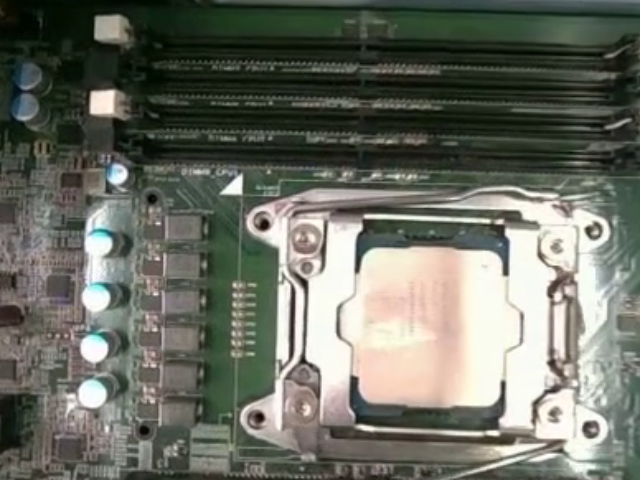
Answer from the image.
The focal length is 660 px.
From the viewpoint of this photo, the spot at pixel (561, 477) is 182 mm away.
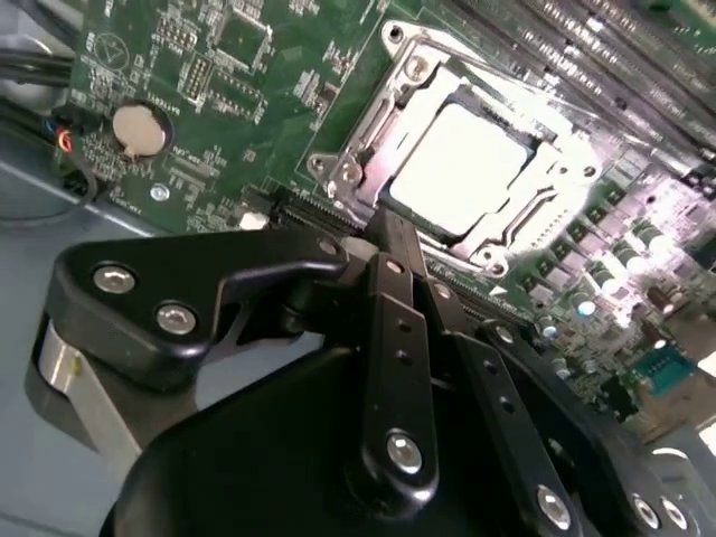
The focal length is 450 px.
From the viewpoint of this photo, the spot at pixel (147, 370) is 68 mm away.
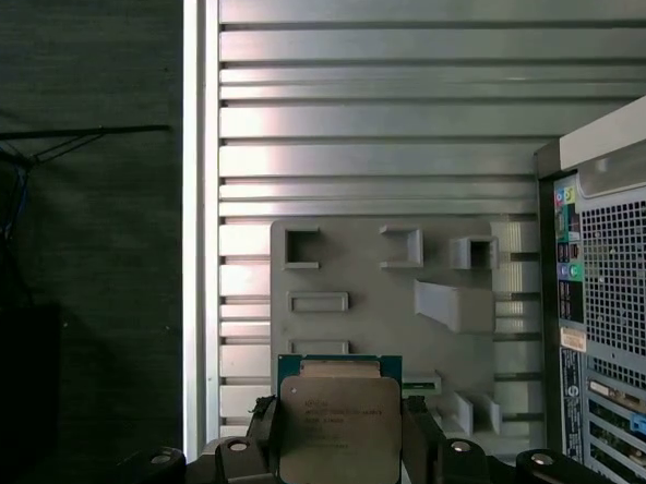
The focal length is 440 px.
From the viewpoint of this photo, the grey plastic fixture at (381, 294) is 423 mm away.
